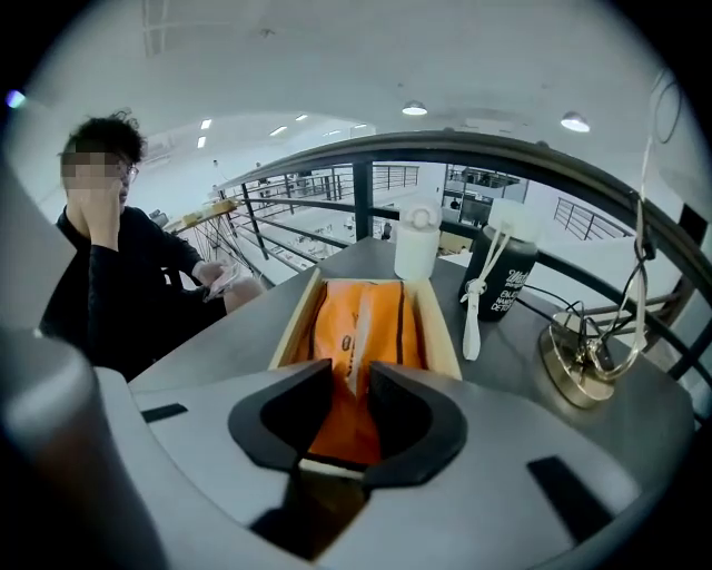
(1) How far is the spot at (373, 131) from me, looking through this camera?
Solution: about 389.3 cm
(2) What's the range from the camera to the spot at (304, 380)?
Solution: about 8.1 cm
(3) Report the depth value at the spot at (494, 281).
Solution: about 17.0 cm
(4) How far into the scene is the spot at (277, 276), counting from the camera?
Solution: about 153.1 cm
